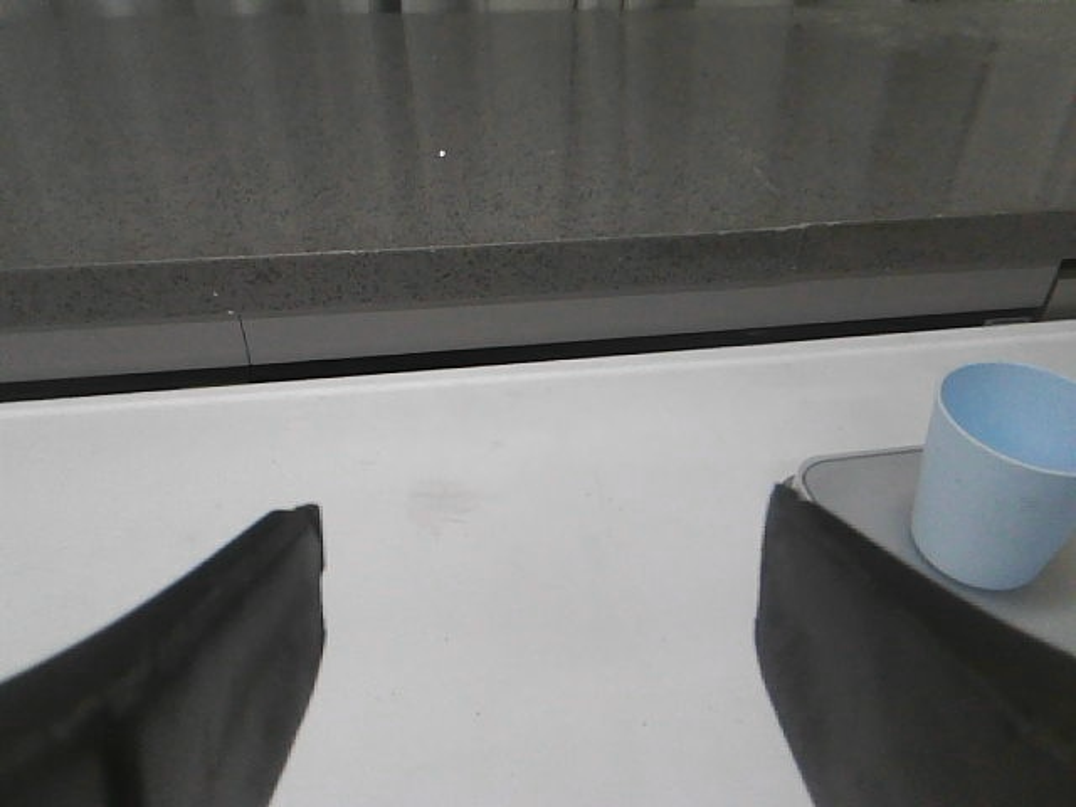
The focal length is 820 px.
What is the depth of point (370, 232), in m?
0.532
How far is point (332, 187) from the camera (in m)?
0.590
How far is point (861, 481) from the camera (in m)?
0.432
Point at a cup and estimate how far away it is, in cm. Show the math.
Pixel: (996, 495)
Endpoints: (993, 363), (993, 589)
Apparent size = 589 − 363 = 226 px
Actual size ≈ 10.0 cm
Depth = focal length × actual size ÷ apparent size = 820 × 10.0 ÷ 226 = 36.3 cm
